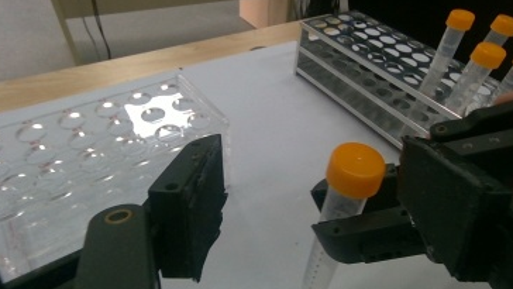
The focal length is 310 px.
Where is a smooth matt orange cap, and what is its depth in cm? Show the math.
Position in the image: (488, 54)
Edges: (475, 48), (501, 61)
Apparent size = sqrt((501 - 475)**2 + (61 - 48)**2) = 29 px
Real size ~ 2.1 cm
Distance from the camera = focal length * real size / apparent size = 310 * 2.1 / 29 = 22.4 cm
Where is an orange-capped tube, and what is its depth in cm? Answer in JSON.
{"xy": [355, 169], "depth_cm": 11.2}
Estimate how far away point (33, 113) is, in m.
0.314
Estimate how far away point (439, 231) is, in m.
0.079
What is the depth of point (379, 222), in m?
0.119
